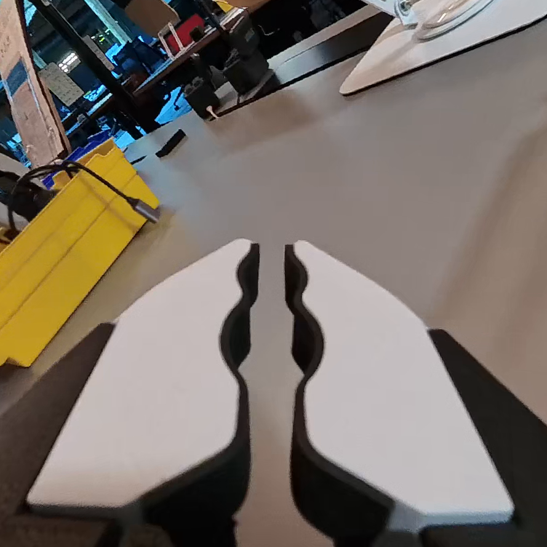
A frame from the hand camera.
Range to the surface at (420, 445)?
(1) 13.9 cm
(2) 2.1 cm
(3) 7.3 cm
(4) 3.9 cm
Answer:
(3)
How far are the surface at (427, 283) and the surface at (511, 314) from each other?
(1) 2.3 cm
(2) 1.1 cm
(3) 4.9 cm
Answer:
(3)
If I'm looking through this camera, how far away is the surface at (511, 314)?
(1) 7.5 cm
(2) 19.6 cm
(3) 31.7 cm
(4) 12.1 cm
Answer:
(2)
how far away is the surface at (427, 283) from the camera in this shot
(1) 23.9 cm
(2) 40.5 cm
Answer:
(1)
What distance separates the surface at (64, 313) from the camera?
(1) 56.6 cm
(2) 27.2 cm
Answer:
(1)
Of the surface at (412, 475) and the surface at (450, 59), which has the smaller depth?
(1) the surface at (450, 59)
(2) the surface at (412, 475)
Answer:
(2)
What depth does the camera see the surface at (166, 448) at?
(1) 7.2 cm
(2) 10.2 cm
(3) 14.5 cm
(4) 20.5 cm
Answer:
(1)
